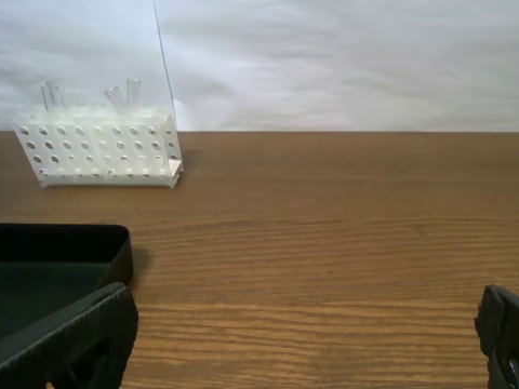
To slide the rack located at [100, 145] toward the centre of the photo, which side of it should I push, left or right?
Left
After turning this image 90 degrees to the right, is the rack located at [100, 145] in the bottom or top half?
Top
